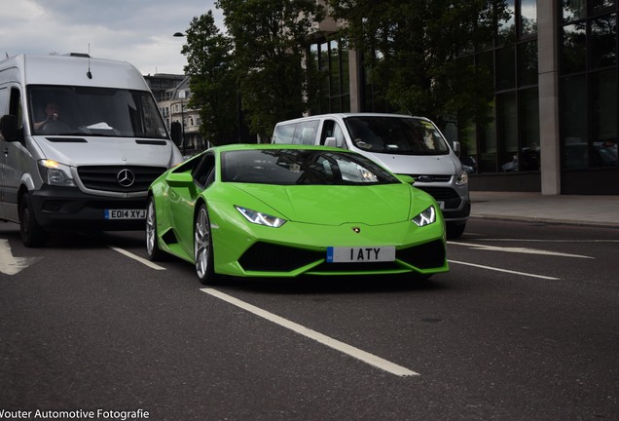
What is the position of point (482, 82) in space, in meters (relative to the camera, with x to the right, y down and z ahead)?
(4.53, -3.36, 24.72)

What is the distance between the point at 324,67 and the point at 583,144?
19.8 meters

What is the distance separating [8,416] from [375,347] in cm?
221

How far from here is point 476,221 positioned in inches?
748

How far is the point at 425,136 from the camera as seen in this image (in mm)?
14984

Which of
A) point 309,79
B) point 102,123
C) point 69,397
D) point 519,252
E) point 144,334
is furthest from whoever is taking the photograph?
point 309,79

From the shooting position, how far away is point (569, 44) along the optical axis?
89.6 ft

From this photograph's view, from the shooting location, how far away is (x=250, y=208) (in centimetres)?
772

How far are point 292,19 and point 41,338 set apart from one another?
104 feet

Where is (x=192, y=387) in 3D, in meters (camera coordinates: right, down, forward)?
(-0.57, 0.86, 4.57)

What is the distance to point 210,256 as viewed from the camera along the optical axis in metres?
8.08

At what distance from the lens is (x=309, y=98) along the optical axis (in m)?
36.9

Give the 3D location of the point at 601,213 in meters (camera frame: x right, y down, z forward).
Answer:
(5.75, 0.07, 18.52)

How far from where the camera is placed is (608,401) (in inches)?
165

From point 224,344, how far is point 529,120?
25.4m

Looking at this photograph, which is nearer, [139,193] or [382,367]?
[382,367]

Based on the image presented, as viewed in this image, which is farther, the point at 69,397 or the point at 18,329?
the point at 18,329

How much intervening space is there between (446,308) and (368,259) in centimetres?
85

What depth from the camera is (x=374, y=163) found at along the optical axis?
362 inches

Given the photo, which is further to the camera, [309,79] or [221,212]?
[309,79]

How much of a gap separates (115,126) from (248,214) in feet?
20.8

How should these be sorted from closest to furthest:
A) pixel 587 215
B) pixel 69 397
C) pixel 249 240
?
pixel 69 397
pixel 249 240
pixel 587 215

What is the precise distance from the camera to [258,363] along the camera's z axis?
5.09m
